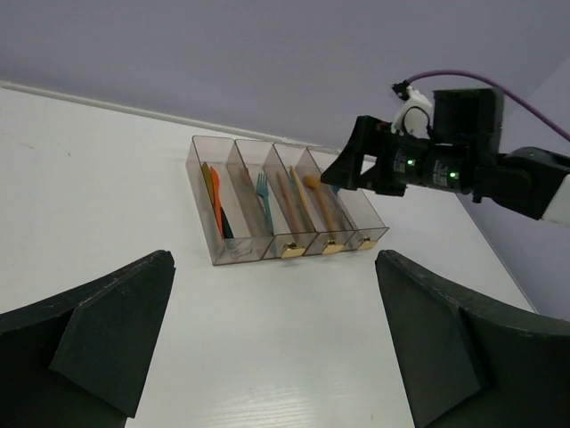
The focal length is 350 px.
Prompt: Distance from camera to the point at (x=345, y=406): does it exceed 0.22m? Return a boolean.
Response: True

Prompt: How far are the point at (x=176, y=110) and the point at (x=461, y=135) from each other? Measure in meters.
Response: 0.551

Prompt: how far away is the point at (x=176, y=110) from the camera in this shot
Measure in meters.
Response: 0.711

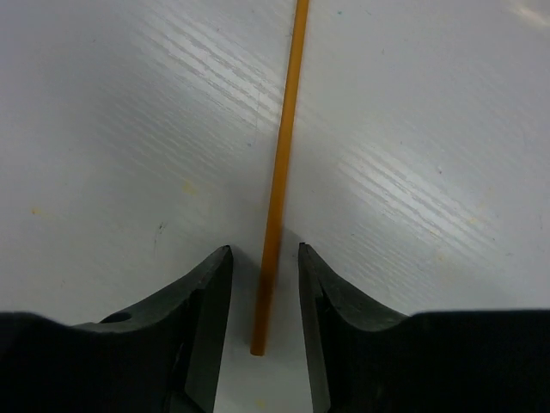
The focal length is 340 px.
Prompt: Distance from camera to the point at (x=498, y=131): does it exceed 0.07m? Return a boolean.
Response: True

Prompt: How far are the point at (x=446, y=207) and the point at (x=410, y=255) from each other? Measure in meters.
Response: 0.026

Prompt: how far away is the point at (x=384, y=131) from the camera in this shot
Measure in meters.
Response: 0.142

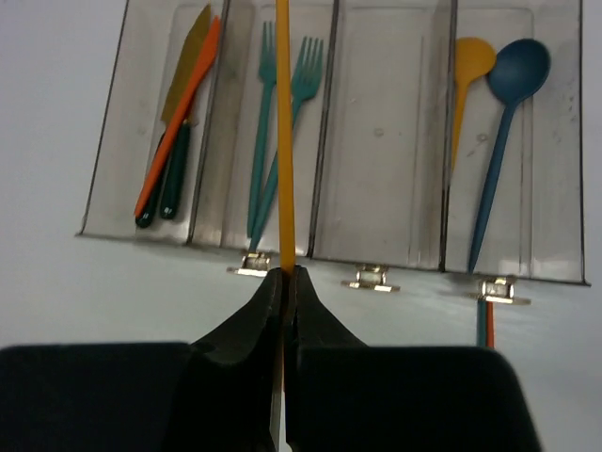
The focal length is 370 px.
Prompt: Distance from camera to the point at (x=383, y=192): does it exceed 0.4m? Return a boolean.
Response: False

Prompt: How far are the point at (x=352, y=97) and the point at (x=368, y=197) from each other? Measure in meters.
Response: 0.085

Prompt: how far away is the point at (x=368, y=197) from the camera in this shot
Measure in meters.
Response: 0.290

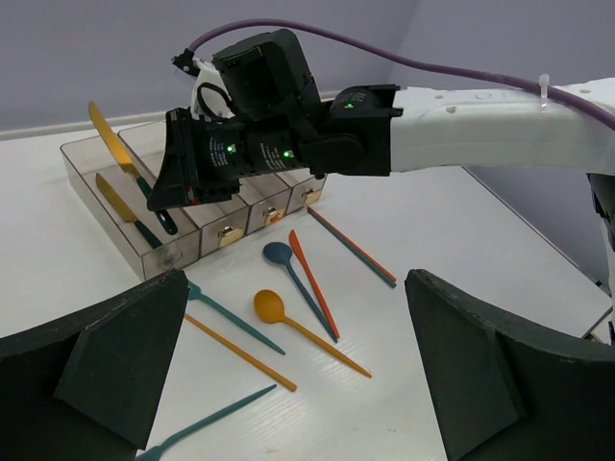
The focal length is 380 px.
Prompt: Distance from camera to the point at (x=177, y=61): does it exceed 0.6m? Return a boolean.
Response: False

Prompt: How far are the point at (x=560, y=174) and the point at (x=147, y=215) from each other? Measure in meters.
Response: 0.753

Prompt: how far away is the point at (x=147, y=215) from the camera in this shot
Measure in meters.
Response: 0.532

